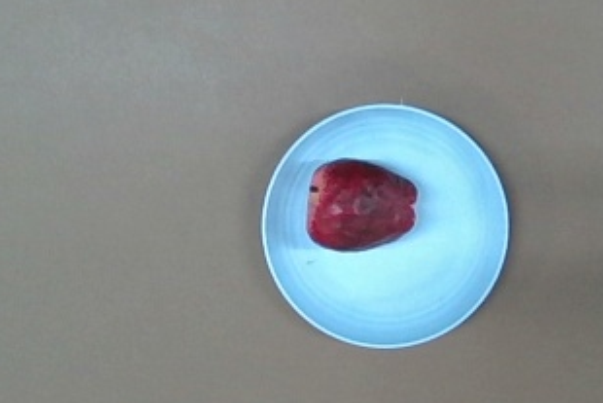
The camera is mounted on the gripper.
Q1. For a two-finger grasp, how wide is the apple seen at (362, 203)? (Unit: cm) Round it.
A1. That'd be about 8 centimeters.

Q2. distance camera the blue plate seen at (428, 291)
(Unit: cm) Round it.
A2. Estimated at 63 centimeters.

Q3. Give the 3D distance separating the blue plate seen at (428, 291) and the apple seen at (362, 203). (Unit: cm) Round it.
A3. They're about 11 centimeters apart.

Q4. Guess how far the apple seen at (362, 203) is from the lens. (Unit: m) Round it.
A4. Roughly 0.57 meters from the viewpoint.

